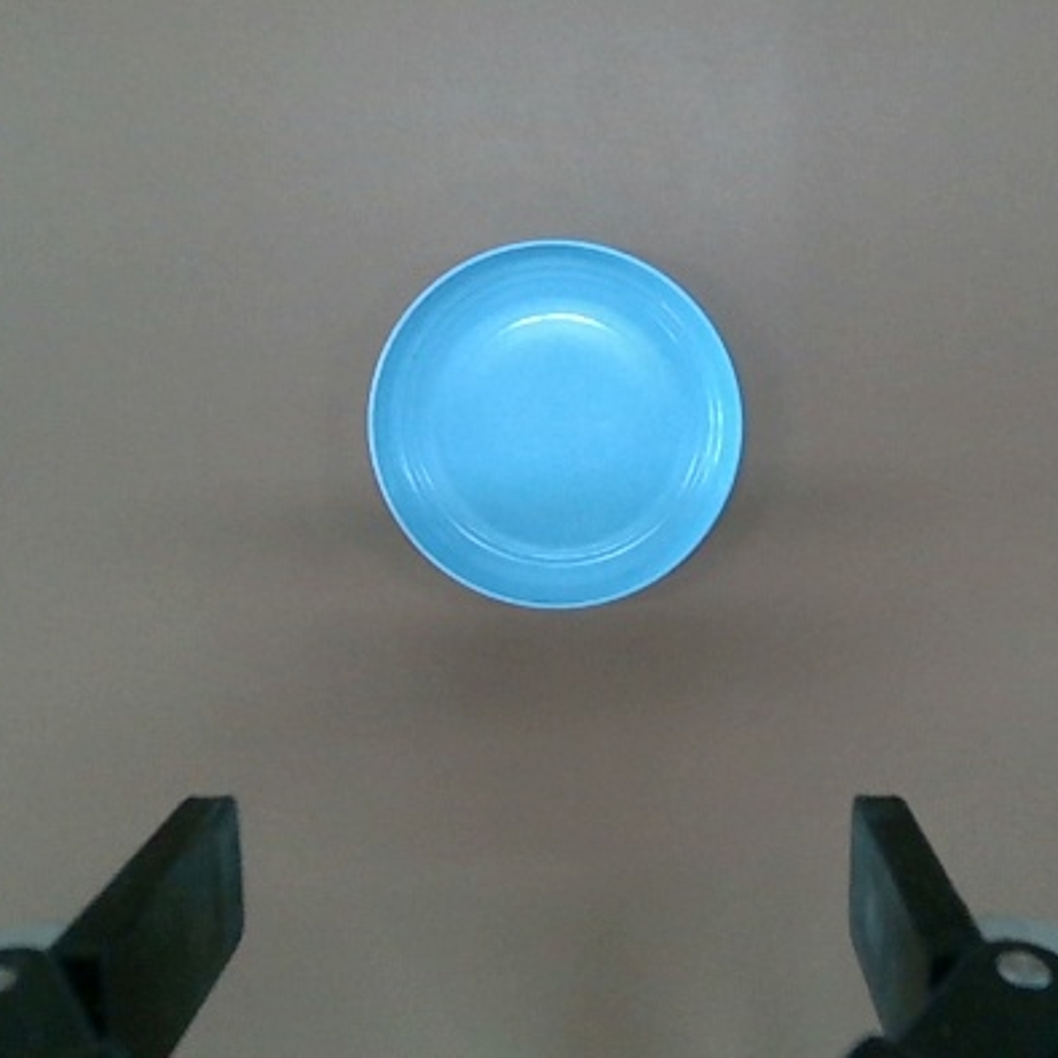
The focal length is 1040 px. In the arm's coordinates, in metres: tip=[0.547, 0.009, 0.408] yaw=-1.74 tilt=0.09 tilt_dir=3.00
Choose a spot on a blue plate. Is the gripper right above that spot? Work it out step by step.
Blue plate: at (555, 408)
Spot straight below the gripper: (592, 411)
Error right in the image ≈ -0.021 m
Error up in the image ≈ 0.002 m
Image right, in the arm's axes = (cos(yaw), sin(yaw)) = (cos(-1.74), sin(-1.74)) = (-0.168, -0.986)
Image up, in the arm's axes = (-sin(yaw), cos(yaw)) = (0.986, -0.168)
Move = error right × image right + error up × image up = -0.021 × (-0.168, -0.986) + 0.002 × (0.986, -0.168) = (0.006, 0.020) m
New position = tip + move = (0.547, 0.009) + (0.006, 0.020) = (0.553, 0.029) m
Length of the move = √(0.006² + 0.020²) = 0.021 m
Lined up (within 0.02 m)? 0.021 ≥ 0.02, so no
